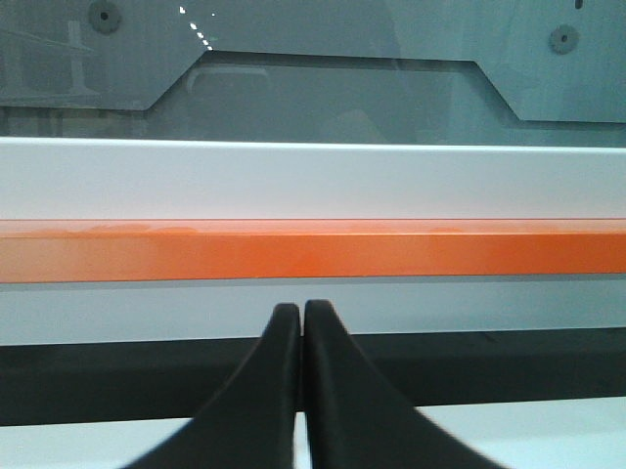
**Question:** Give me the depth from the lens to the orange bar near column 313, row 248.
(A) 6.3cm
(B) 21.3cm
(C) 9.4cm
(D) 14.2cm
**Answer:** (B)

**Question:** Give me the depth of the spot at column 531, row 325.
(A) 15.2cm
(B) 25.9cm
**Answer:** (B)

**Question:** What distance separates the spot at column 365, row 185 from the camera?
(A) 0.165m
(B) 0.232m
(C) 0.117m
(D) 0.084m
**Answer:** (B)

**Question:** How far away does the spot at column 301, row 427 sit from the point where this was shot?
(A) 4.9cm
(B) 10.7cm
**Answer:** (B)

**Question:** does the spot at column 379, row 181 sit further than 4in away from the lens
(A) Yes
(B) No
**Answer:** (A)

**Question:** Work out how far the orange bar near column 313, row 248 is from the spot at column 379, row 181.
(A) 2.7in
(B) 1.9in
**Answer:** (B)

